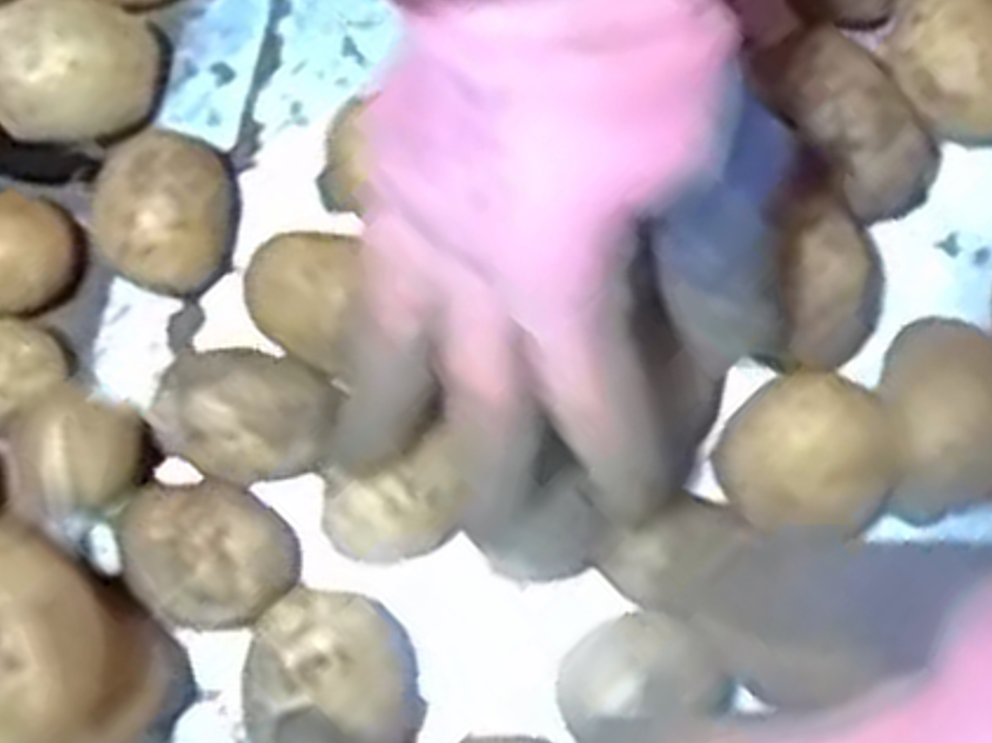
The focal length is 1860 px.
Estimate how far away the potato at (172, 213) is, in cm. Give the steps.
Opposite edges: (164, 129), (165, 297)
Actual span ≈ 4.6 cm
Apparent span = √((165 - 164)² + (297 - 129)²) = 168 px
Depth = focal length × actual span / apparent span = 1860 × 4.6 / 168 = 50.9 cm
